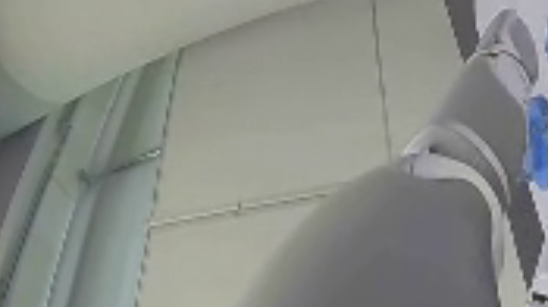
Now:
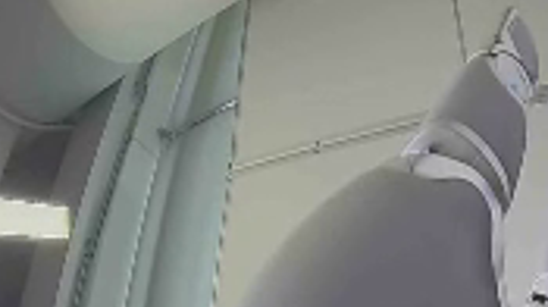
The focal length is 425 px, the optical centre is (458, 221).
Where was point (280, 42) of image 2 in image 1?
[206, 101]
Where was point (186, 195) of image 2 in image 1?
[103, 244]
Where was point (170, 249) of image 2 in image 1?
[85, 298]
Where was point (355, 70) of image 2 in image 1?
[277, 137]
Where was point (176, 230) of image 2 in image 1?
[92, 279]
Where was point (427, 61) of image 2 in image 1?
[347, 134]
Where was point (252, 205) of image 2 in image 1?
[170, 263]
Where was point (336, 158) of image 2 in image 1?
[255, 223]
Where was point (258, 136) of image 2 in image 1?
[179, 194]
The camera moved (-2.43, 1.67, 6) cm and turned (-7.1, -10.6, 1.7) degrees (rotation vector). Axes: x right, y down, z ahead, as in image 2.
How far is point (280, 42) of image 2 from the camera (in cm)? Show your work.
Match in image 1: (206, 101)
Lens distortion: too large to triangulate
Depth by eye: about 155.8 cm
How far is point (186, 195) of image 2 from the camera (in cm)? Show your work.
Match in image 1: (103, 244)
Lens distortion: too large to triangulate
Depth by eye: about 190.4 cm
